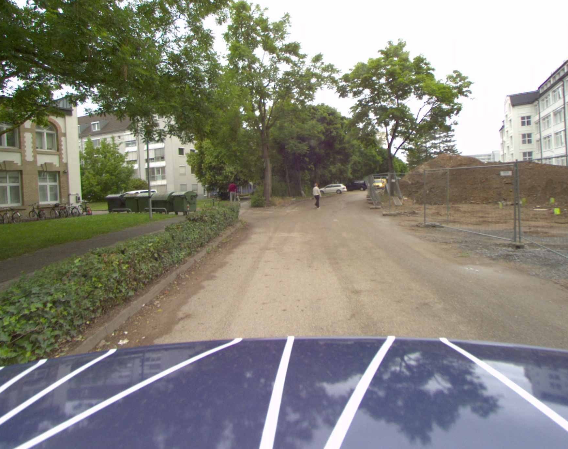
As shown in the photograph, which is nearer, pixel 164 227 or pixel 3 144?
pixel 164 227

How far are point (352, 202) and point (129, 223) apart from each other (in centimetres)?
1623

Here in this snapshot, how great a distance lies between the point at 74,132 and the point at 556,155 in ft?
236

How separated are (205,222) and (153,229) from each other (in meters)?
5.18

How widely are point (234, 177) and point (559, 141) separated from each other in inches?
2267

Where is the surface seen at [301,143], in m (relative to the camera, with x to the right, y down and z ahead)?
(1.49, -6.85, 24.39)

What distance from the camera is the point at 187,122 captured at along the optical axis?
234 inches

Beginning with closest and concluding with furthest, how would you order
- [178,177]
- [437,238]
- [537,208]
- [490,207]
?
[437,238], [537,208], [490,207], [178,177]

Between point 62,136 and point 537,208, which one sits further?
point 62,136

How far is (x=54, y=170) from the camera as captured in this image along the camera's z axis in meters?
20.6

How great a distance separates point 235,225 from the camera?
467 inches

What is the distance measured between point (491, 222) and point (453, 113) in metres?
9.73

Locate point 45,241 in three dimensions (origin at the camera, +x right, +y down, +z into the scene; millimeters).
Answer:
(-7715, 507, 9946)

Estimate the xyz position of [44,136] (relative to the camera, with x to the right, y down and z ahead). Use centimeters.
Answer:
(-1640, -605, 2015)

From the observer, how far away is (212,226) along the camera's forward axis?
8465mm

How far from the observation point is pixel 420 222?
40.0ft

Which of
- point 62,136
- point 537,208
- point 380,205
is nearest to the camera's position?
point 537,208

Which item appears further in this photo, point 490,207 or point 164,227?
point 490,207

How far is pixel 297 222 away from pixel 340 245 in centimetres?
550

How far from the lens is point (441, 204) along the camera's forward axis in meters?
17.8

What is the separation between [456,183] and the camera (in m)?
18.7

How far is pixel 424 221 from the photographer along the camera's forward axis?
12363 millimetres

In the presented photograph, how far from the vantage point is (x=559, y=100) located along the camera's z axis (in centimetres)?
4761
